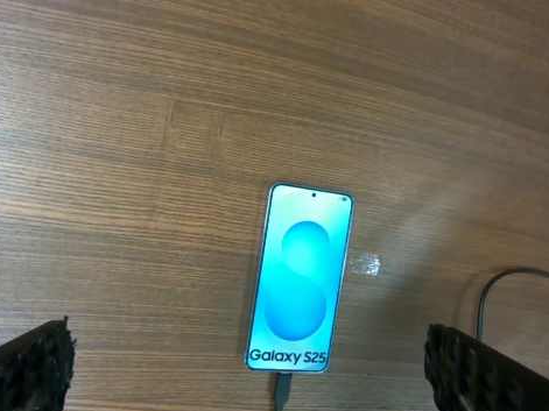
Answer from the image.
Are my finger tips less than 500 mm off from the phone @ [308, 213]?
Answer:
yes
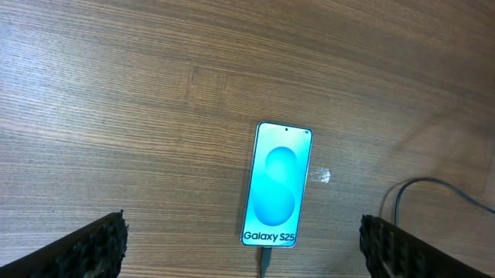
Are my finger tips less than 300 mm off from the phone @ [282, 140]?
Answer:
yes
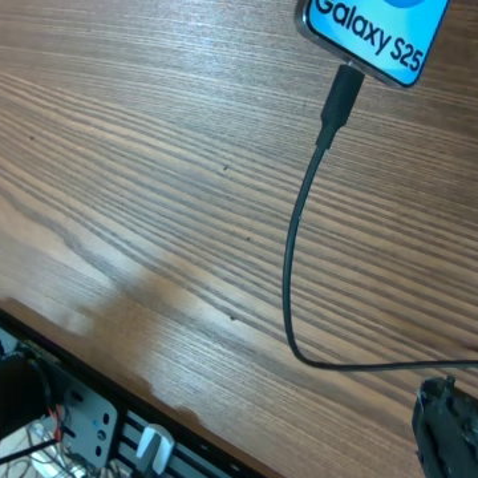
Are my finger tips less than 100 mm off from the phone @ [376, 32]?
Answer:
no
